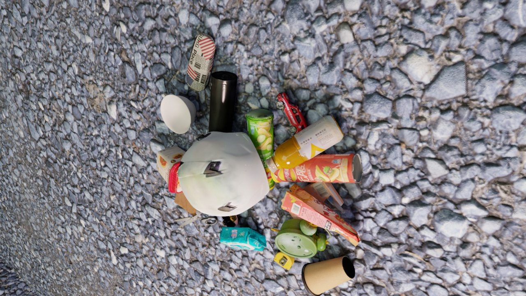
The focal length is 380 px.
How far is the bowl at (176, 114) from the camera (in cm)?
110.9
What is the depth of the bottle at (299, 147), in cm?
88.0
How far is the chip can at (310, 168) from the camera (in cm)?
91.8
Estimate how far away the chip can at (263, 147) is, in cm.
99.7
